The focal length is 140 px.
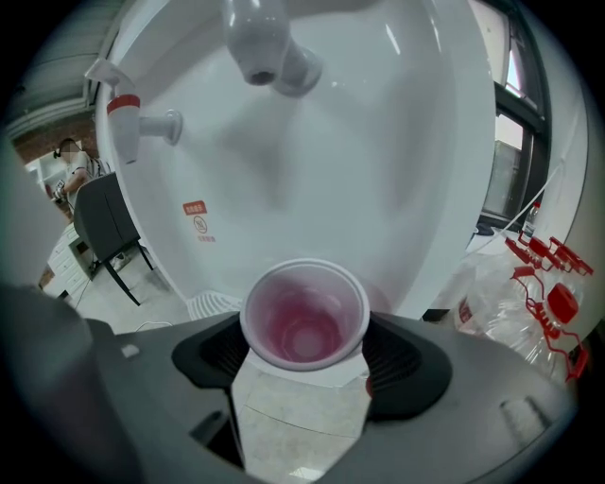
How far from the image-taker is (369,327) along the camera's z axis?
66 millimetres

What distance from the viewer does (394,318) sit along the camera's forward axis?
0.201ft

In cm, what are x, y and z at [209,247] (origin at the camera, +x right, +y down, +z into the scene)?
(-9.0, 0.6, 12.4)

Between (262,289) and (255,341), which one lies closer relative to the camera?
(255,341)

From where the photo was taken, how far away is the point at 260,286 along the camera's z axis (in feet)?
0.267

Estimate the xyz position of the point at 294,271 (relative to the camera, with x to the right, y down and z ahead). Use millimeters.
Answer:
(-5, 19, 86)

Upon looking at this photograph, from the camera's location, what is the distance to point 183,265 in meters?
0.143

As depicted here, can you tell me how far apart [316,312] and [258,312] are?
40 mm

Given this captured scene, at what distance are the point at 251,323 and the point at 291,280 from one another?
3.5cm

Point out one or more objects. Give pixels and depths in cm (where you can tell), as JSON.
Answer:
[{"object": "white tap", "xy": [275, 59]}, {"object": "black chair", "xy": [105, 227]}, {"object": "white water dispenser", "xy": [378, 170]}, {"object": "translucent pink cup", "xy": [305, 313], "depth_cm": 9.5}, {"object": "red tap", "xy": [131, 115]}]

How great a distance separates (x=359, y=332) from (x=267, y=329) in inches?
2.16

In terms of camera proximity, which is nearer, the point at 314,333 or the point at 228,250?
the point at 314,333

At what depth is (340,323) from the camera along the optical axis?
8.3 cm

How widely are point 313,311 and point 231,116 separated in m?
0.139

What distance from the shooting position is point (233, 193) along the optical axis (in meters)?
0.092

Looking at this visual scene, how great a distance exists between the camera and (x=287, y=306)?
0.308 ft

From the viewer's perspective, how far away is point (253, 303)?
0.077 meters

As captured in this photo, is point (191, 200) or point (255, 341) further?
point (191, 200)
